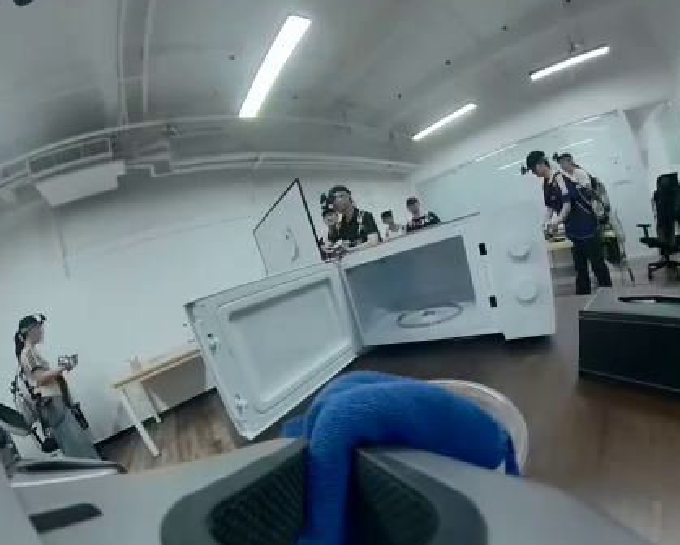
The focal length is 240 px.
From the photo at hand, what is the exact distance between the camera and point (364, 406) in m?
0.09

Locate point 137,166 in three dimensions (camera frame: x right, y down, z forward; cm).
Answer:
(-236.4, -137.2, 236.0)

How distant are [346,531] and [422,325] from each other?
54.0cm

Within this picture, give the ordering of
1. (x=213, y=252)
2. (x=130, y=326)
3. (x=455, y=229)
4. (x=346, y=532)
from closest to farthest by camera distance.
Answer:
1. (x=346, y=532)
2. (x=455, y=229)
3. (x=130, y=326)
4. (x=213, y=252)

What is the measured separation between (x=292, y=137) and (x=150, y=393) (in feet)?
13.84

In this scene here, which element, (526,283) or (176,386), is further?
(176,386)

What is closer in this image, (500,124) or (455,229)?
(455,229)

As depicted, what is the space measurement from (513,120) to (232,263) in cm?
530.5

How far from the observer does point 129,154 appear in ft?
7.30

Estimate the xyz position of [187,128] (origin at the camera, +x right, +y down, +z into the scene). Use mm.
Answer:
(-1840, -1858, 2609)

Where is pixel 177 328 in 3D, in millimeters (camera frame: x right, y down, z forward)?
(-2024, 636, 2630)

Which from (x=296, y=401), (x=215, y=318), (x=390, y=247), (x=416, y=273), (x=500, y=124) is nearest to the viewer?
(x=215, y=318)

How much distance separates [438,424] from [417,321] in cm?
55.0

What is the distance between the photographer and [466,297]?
2.221 feet

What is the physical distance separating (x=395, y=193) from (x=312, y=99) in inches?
106.43

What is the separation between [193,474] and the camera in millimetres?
50

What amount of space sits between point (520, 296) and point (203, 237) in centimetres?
350.1

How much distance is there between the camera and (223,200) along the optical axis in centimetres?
336.6

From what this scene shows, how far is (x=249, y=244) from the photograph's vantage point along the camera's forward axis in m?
3.47

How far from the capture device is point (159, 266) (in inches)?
104.93

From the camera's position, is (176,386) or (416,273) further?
(176,386)

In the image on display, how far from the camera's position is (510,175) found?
155.39 inches

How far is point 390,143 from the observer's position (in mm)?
5232
